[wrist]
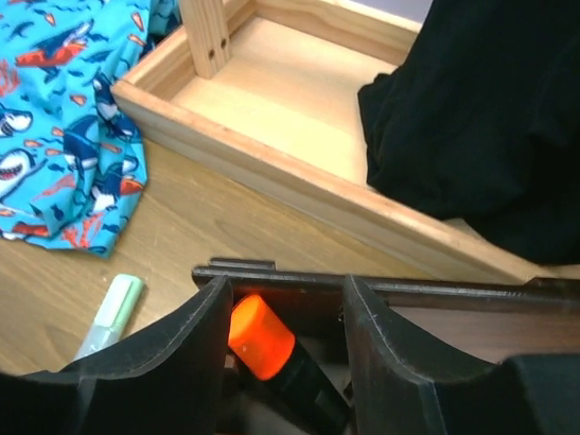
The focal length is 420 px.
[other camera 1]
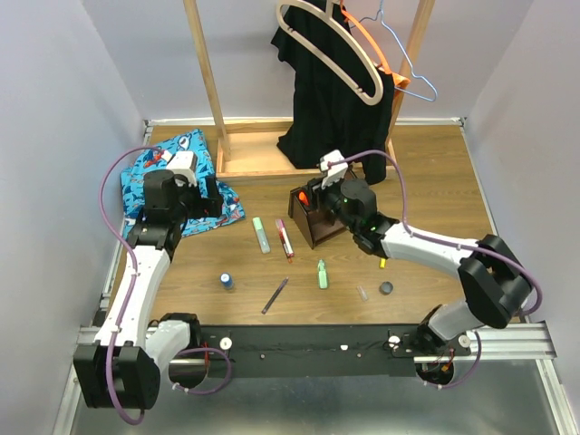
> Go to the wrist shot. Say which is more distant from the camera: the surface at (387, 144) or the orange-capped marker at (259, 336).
surface at (387, 144)
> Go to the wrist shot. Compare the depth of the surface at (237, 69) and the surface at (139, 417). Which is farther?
surface at (237, 69)
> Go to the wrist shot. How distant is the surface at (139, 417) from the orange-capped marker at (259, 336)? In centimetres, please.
10.1
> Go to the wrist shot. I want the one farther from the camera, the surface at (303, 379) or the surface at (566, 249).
surface at (566, 249)
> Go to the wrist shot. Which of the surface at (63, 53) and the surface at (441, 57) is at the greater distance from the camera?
surface at (63, 53)
